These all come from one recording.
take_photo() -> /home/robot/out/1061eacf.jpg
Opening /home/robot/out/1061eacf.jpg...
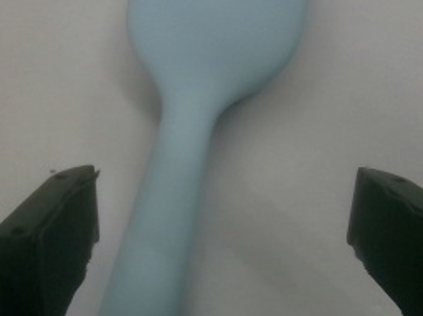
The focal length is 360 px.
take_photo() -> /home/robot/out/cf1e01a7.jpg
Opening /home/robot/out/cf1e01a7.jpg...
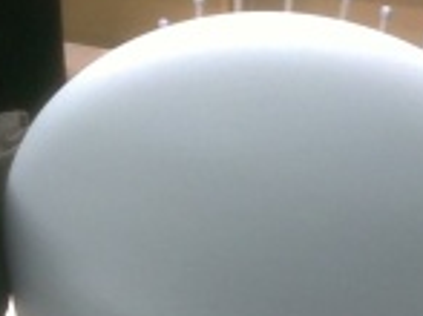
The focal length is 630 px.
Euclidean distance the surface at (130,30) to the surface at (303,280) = 181.8 cm.
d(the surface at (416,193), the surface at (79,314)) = 4.3 cm.
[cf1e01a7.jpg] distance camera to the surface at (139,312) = 7.5 cm.
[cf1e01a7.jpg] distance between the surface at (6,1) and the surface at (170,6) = 55.9 cm.
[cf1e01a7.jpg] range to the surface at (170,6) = 172.8 cm.
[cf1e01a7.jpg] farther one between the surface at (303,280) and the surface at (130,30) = The surface at (130,30).
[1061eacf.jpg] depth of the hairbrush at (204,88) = 13.9 cm.
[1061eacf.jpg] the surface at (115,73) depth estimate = 17.8 cm.
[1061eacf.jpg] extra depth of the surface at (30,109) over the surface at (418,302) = 9.5 cm.
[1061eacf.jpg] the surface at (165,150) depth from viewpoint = 13.6 cm.
